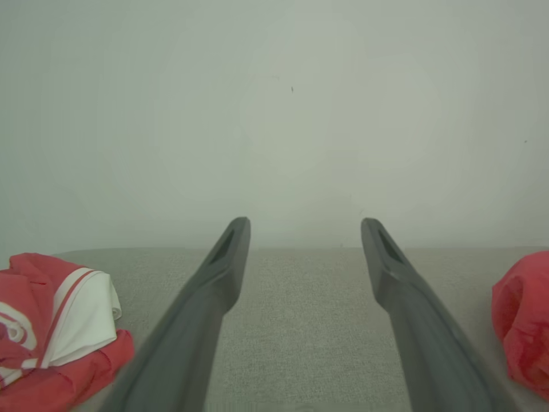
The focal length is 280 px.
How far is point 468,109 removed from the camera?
0.567 m

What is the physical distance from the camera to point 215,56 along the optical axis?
498mm

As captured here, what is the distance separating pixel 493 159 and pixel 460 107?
0.538ft

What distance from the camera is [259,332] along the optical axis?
11.12 inches

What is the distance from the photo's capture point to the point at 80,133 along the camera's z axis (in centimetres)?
52.1

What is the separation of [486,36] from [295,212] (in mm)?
526

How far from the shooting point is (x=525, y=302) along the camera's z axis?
0.226 metres

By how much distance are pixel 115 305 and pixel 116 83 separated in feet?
1.295

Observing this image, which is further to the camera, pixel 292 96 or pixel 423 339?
pixel 292 96

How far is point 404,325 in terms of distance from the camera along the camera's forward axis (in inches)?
2.71

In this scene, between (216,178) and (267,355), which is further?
(216,178)

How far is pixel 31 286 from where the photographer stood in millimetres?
233

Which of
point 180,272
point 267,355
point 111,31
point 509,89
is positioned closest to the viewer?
point 267,355

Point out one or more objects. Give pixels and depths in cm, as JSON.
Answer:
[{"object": "red-and-white garment", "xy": [32, 325], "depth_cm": 20.4}]

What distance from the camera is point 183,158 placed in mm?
550

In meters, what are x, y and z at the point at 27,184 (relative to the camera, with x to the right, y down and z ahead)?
(-0.466, -0.040, 0.542)

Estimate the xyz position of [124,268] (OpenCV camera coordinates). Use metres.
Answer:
(-0.202, 0.085, 0.384)

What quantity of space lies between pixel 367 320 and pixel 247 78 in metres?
0.446
